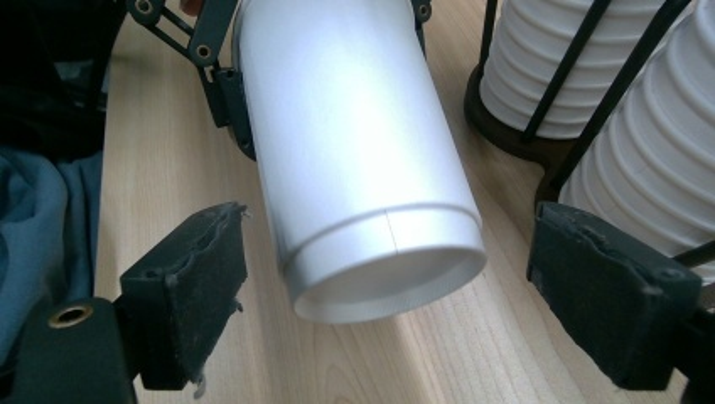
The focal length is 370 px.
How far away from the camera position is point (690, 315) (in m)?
0.060

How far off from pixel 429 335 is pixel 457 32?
25.4cm

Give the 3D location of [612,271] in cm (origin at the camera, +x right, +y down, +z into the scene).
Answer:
(4.7, 1.3, 6.7)

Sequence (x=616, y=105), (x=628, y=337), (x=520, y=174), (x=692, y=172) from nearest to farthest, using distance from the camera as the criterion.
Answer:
(x=628, y=337) → (x=692, y=172) → (x=616, y=105) → (x=520, y=174)

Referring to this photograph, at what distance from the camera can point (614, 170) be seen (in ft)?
0.527

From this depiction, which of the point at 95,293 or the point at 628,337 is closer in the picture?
the point at 628,337

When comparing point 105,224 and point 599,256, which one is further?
point 105,224

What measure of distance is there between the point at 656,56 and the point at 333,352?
0.193 metres

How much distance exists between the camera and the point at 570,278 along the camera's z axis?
0.079 m

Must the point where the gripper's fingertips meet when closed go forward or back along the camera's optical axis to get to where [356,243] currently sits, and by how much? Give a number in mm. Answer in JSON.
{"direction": "back", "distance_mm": 30}

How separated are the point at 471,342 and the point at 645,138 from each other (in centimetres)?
12.0

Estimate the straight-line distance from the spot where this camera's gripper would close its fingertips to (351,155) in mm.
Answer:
32

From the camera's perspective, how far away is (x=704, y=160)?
0.122m

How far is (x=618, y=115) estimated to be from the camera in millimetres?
161

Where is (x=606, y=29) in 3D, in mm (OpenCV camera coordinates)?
(114, -79, 167)

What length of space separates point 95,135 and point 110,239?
0.115 meters

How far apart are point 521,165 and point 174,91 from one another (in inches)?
10.84

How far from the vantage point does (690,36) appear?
12.1 centimetres

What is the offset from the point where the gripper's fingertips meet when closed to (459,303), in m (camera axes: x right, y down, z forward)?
(0.047, 0.049, 0.086)

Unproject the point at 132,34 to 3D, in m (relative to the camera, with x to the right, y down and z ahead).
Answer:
(-0.214, -0.160, 0.347)

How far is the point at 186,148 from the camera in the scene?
26.9 cm

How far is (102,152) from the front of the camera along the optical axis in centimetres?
29.6

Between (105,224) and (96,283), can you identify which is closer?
(96,283)

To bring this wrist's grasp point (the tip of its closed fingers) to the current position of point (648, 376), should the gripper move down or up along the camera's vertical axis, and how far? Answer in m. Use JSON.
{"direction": "down", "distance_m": 0.024}

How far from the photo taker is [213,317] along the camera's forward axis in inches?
2.95

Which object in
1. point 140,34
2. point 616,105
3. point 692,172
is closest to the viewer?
point 692,172
